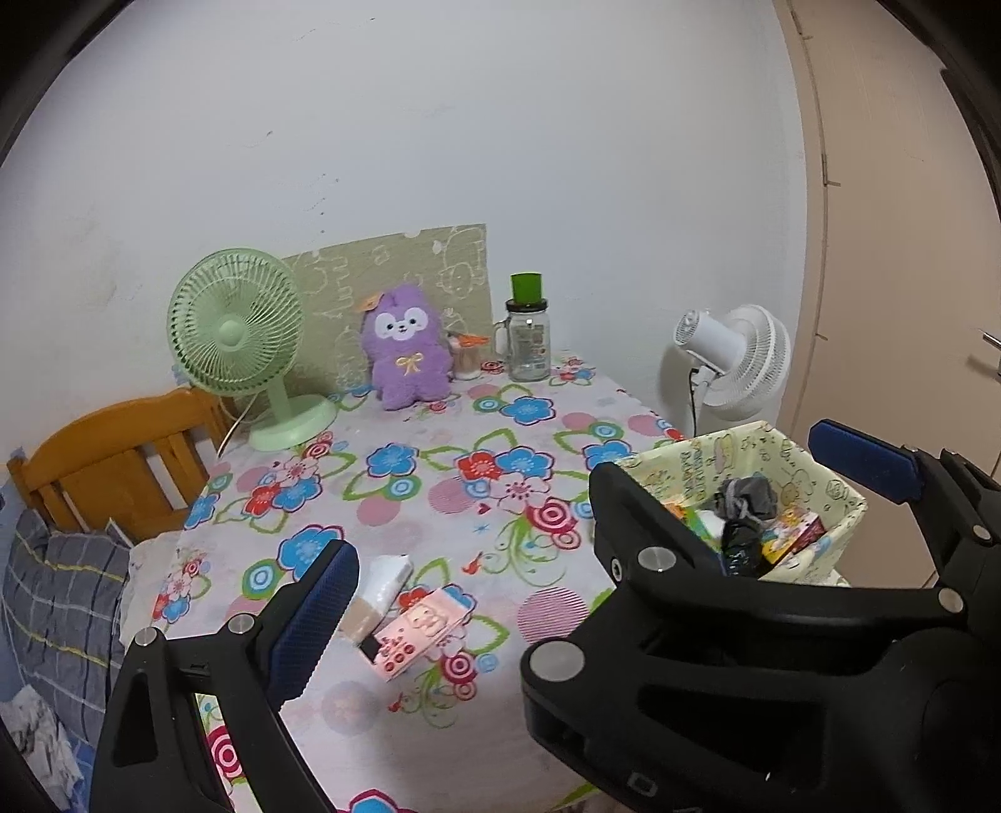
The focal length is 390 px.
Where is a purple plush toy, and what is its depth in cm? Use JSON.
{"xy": [408, 348], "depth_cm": 59.8}
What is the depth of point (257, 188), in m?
0.467
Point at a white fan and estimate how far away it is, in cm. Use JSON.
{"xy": [732, 360], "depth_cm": 73.3}
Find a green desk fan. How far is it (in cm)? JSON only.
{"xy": [241, 338], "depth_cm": 40.3}
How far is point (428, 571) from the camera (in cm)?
33.4
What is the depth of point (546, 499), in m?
0.406
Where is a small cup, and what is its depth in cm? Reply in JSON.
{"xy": [467, 360], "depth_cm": 68.0}
